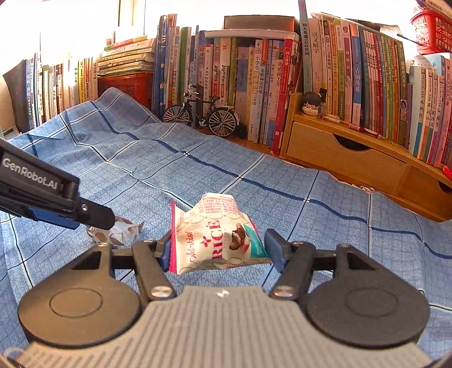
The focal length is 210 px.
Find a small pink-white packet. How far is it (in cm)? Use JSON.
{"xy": [212, 235], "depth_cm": 11.3}
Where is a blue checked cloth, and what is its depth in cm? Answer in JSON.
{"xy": [134, 164], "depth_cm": 34.2}
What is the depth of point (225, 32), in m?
0.37
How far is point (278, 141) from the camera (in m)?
0.40
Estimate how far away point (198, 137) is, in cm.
43.7
